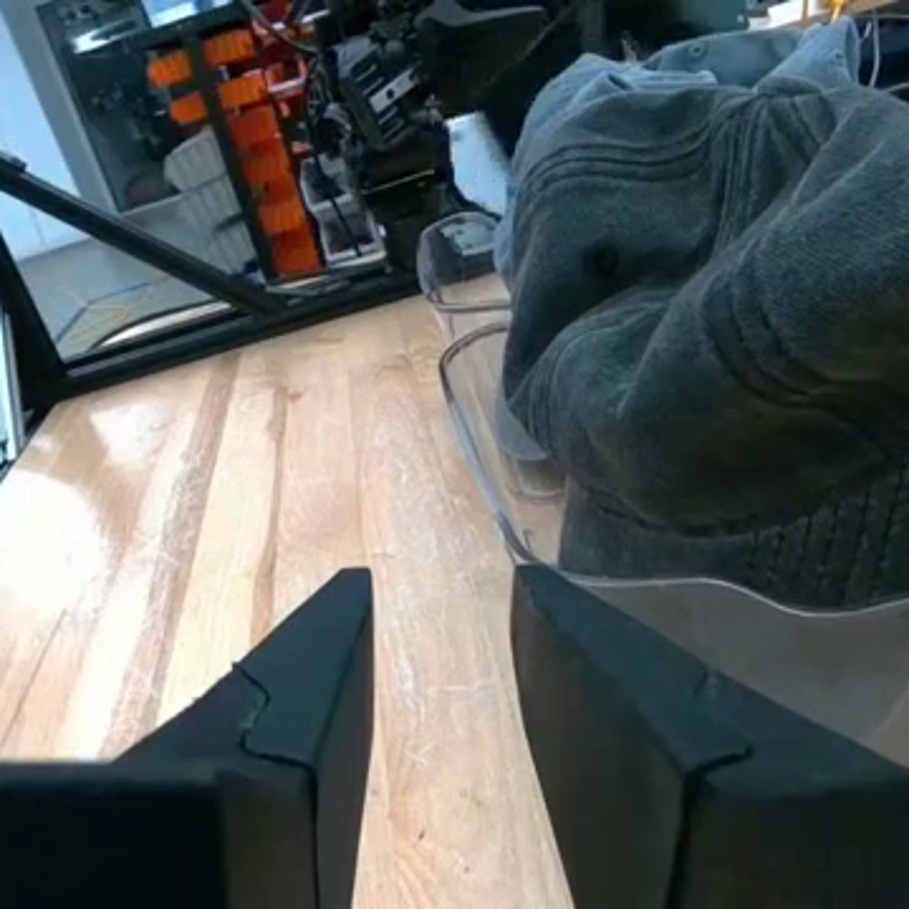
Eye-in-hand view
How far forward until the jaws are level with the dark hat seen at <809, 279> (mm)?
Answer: 55mm
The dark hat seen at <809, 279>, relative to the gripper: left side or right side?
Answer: right
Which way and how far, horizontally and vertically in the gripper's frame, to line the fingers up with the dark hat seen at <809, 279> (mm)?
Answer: 72mm to the right and 35mm up
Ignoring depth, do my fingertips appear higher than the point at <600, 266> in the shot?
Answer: no
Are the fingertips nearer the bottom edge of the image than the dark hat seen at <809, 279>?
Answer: yes
